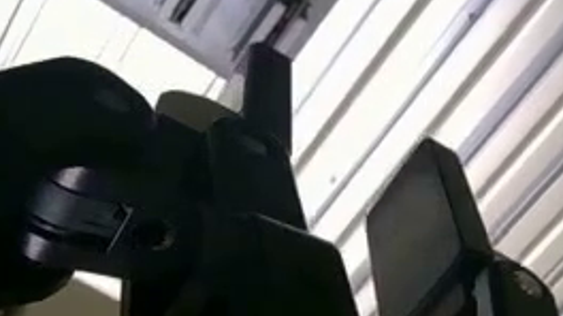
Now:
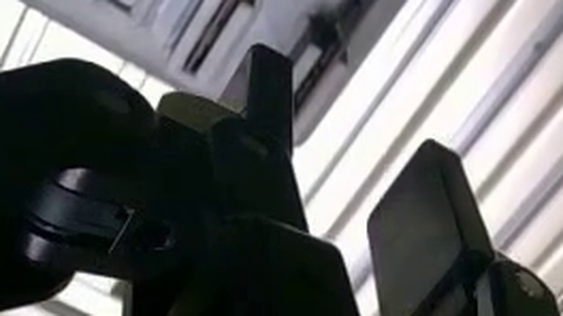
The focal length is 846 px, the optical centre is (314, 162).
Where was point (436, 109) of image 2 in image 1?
[384, 65]
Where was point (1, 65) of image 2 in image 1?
[15, 14]
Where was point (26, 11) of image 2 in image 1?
out of view
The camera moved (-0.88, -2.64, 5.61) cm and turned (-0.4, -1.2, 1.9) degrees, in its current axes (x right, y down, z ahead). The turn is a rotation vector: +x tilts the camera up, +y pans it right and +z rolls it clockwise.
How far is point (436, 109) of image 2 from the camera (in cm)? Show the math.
Same point in image 1: (384, 65)
Lens distortion: small
Without the rotation = (384, 65) rotated by (0.4, 1.2, -1.9) degrees = (399, 56)
Shift in y = 56 - 109 = -53 px
Pixels from centre = 56 - 162 = -106 px
Depth = (focal length × move down - pixels from centre × move ahead) / shift = (846 × (-2.64) - (-106) × 5.61) / (-53) = (-2233.44 - (-594.66)) / (-53) = -1638.78 / (-53) = 30.9 cm
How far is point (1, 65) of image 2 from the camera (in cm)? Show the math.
Same point in image 1: (15, 14)
Lens distortion: small
Without the rotation = (15, 14) rotated by (0.4, 1.2, -1.9) degrees = (30, 19)
Shift in y = 19 - 65 = -46 px
Pixels from centre = 19 - 162 = -143 px
Depth = (focal length × move down - pixels from centre × move ahead) / shift = (846 × (-2.64) - (-143) × 5.61) / (-46) = (-2233.44 - (-802.23)) / (-46) = -1431.21 / (-46) = 31.1 cm
